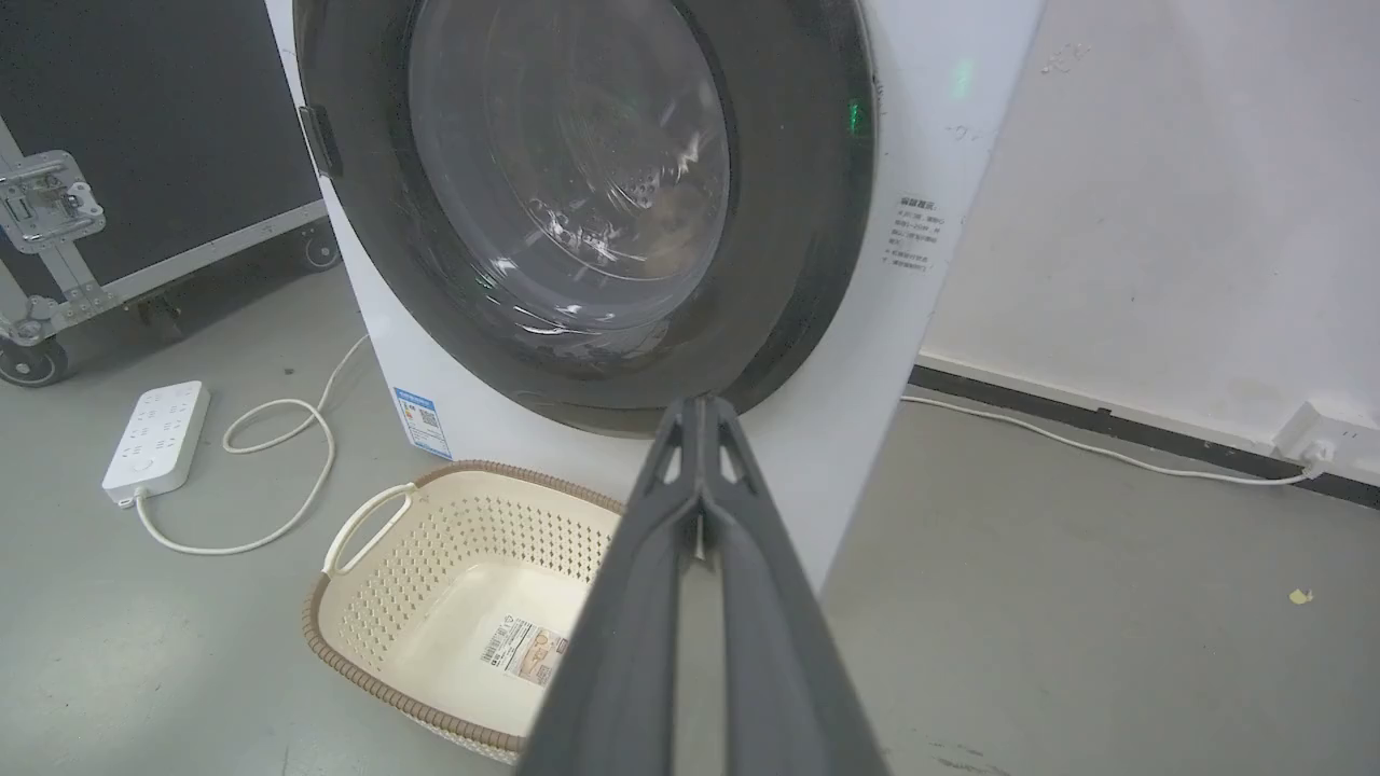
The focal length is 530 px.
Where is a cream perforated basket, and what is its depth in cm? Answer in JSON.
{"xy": [467, 580], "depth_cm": 63.8}
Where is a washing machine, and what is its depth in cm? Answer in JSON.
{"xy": [649, 184], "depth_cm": 43.3}
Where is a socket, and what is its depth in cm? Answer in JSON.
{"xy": [151, 465], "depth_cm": 72.3}
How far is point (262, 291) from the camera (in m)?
1.183
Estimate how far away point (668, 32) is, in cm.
35.0
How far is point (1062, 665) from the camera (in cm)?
59.1
